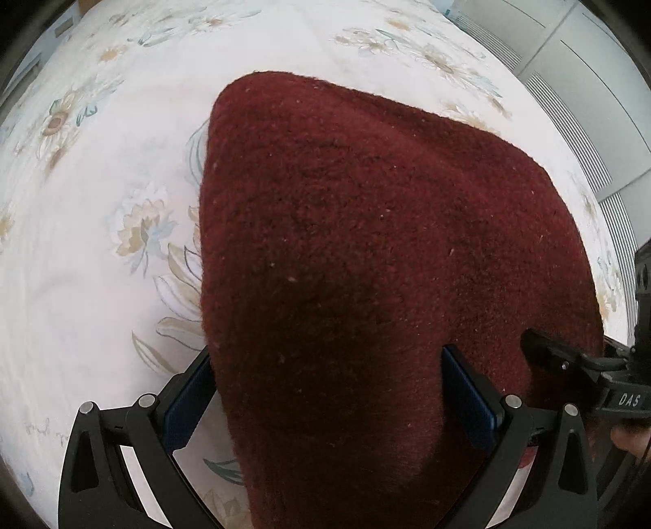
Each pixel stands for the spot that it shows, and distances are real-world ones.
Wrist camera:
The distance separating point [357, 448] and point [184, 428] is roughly 6.4 centimetres.
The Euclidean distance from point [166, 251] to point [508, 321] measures 19.8 centimetres.
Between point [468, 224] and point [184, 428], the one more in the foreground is point [184, 428].
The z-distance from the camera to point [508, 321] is 11.7 centimetres.
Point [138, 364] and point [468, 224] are 19.1 centimetres apart.
